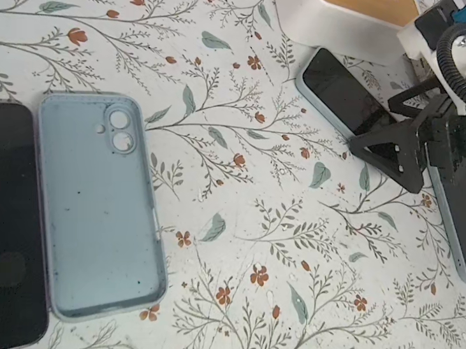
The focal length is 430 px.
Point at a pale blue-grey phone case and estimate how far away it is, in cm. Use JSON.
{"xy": [100, 220], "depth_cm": 29.4}
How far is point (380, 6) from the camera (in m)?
0.481
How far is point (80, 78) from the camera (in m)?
0.331
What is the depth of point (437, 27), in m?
0.367
